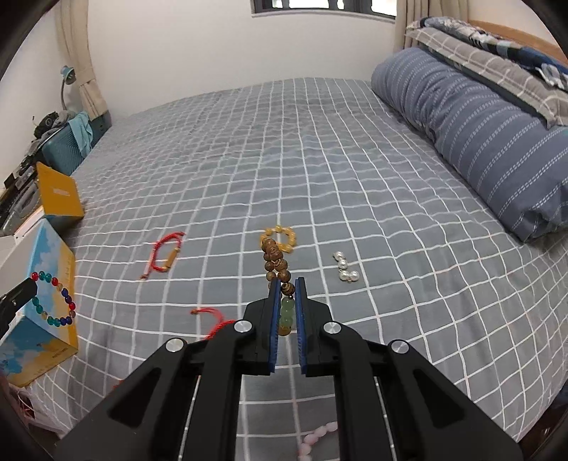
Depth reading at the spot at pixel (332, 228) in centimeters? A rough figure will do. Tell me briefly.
About 31 cm.
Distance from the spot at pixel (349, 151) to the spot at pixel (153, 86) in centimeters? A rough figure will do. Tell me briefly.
Approximately 112 cm.
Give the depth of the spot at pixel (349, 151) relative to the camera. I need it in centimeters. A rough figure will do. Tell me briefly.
48 cm.
